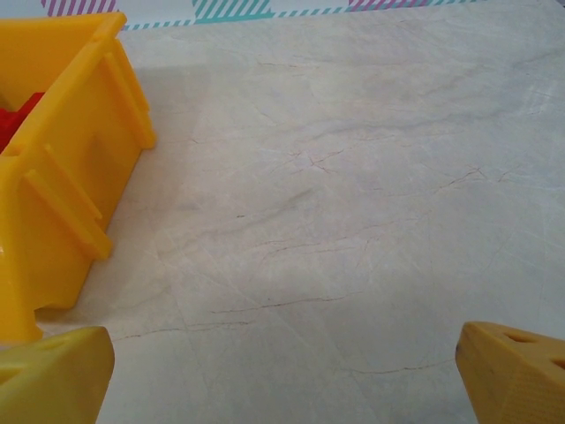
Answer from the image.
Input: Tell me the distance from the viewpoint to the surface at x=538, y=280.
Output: 161 millimeters
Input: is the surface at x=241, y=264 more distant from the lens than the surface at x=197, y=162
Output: No
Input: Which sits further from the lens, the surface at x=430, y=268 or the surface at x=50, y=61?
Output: The surface at x=50, y=61
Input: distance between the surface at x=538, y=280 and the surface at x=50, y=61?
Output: 305 millimeters
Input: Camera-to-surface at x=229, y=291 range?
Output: 172 millimeters
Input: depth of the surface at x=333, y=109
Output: 256 millimeters
